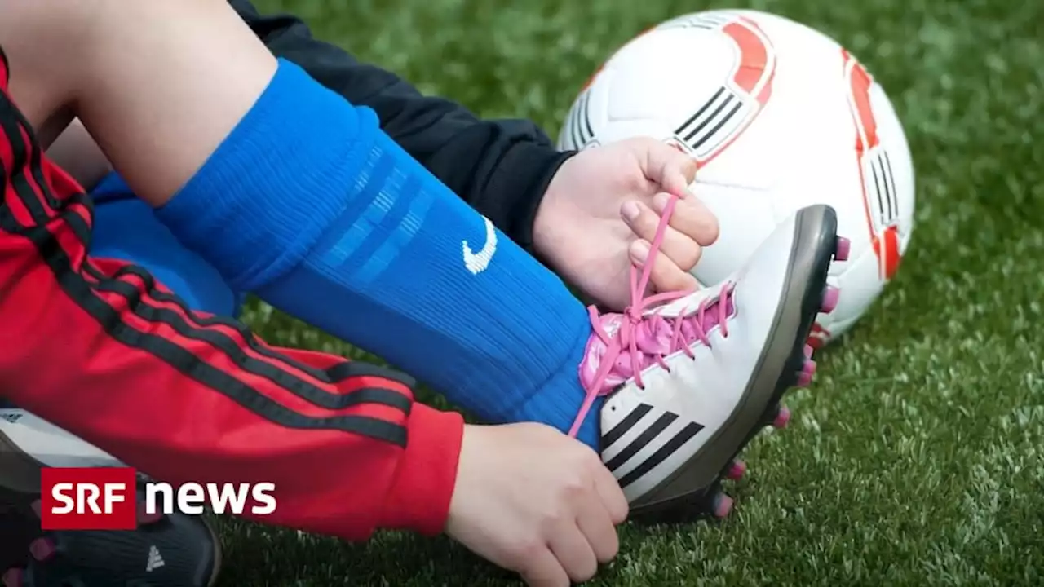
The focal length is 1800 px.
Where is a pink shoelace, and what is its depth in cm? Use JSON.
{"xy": [648, 329], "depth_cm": 101.8}
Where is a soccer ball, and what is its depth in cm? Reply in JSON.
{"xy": [765, 139], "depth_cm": 116.3}
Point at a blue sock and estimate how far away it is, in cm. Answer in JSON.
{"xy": [383, 255], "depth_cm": 93.6}
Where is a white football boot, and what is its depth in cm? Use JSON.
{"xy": [705, 368], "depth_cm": 97.8}
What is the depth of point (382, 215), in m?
0.931
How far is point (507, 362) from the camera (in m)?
0.985
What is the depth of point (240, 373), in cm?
85.7
